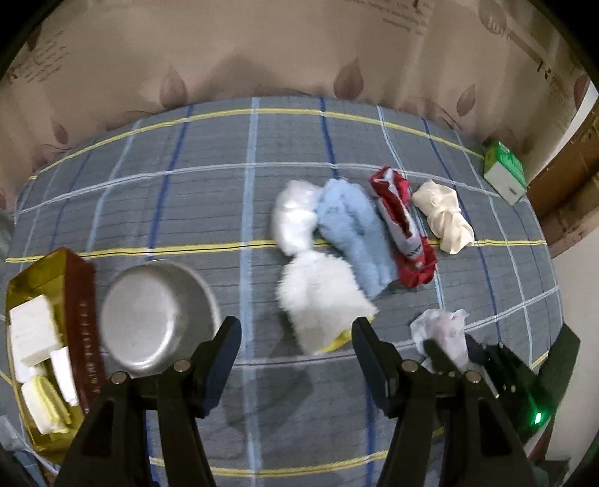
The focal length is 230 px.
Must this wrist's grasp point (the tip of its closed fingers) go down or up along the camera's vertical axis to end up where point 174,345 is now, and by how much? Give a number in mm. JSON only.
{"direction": "down", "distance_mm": 31}

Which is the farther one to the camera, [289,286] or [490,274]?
[490,274]

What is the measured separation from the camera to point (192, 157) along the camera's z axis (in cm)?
26.0

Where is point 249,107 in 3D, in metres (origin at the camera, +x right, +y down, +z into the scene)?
(-0.071, -0.231, 0.293)

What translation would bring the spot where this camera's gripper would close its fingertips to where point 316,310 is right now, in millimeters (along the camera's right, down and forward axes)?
(15, 3, 31)

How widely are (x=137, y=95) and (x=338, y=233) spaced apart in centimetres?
39.3

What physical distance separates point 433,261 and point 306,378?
0.494 feet

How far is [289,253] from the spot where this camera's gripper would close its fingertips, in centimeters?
7.4

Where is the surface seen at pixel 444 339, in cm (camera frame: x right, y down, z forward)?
(14.2, 7.7, 17.4)

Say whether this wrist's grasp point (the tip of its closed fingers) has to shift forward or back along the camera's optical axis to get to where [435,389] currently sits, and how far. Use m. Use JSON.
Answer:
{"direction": "back", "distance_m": 0.067}

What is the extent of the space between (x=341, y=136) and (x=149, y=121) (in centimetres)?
32.0

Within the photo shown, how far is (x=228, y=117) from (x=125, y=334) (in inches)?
12.29

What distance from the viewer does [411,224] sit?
16.4 centimetres

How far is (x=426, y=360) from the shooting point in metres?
0.18

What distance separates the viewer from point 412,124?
13.00 inches

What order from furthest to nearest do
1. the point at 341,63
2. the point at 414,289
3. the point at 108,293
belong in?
1. the point at 341,63
2. the point at 414,289
3. the point at 108,293

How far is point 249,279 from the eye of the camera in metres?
0.21

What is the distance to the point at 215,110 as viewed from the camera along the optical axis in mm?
288

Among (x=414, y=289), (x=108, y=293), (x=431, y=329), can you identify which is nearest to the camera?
(x=108, y=293)

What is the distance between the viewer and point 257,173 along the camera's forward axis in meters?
0.26

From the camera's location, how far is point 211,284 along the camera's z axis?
0.669ft

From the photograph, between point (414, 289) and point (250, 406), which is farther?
point (414, 289)

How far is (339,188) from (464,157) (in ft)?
1.17

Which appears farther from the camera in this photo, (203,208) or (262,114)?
(262,114)

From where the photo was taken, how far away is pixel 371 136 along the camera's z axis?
0.31 m

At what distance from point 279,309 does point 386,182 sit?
151 mm

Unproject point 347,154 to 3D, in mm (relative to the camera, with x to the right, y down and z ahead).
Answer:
(71, -141, 284)
